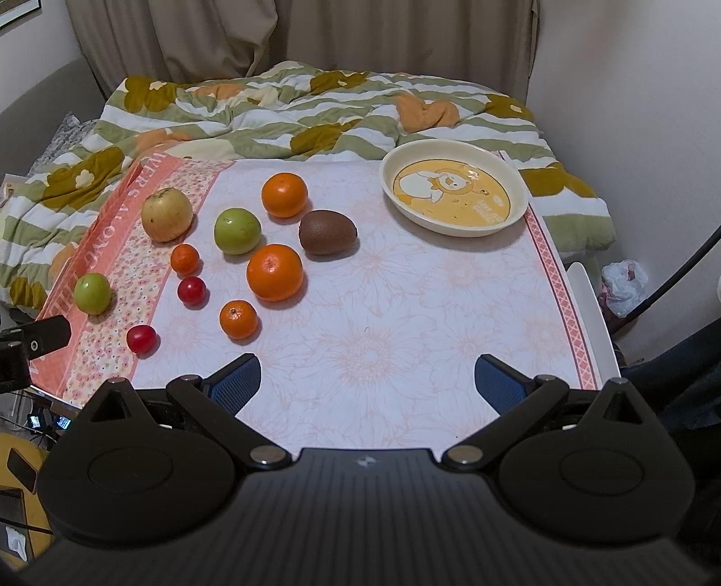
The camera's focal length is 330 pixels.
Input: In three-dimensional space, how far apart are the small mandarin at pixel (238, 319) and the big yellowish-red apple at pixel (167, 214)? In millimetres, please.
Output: The Euclidean distance from the small mandarin at pixel (238, 319) to the big yellowish-red apple at pixel (167, 214) measures 185 millimeters.
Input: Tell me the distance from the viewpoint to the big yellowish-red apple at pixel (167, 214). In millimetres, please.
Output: The distance from the camera to the big yellowish-red apple at pixel (167, 214) is 362 millimeters.
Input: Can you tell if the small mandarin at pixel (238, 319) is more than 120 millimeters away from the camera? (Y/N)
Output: Y
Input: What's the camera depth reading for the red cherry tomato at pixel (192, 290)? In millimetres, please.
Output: Looking through the camera, the red cherry tomato at pixel (192, 290) is about 320 millimeters away.
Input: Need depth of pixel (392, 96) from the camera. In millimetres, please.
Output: The camera depth at pixel (392, 96) is 1009 millimeters.
